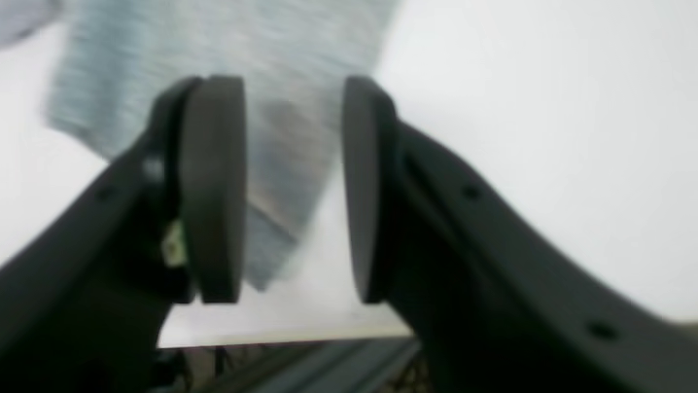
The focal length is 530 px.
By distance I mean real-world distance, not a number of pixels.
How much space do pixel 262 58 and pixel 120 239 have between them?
0.414 ft

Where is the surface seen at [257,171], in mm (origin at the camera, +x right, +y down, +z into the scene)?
(-34, -9, 191)

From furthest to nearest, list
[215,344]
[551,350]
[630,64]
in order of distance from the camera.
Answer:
[215,344] → [630,64] → [551,350]

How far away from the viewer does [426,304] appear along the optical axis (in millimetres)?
85

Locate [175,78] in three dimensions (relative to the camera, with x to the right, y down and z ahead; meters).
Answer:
(-0.071, -0.048, 0.206)

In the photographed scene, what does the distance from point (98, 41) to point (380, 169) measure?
16.4 cm

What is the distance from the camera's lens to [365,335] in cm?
17.8

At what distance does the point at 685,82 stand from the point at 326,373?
1.207ft

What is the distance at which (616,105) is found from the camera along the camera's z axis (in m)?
0.14

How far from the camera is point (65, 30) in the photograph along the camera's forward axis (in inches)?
7.70

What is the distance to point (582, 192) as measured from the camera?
149 mm

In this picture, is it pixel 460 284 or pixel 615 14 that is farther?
pixel 615 14

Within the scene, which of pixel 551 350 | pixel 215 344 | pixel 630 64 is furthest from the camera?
pixel 215 344

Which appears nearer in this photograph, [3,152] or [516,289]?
[516,289]

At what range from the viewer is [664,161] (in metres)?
0.14

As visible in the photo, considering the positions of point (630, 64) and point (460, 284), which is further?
point (630, 64)

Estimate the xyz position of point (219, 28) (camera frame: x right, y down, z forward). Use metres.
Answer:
(-0.050, -0.064, 0.195)

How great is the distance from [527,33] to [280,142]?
86 millimetres

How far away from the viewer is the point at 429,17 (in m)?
0.16

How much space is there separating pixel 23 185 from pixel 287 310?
0.17m

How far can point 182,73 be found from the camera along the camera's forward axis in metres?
0.20

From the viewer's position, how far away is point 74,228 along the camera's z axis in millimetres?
73
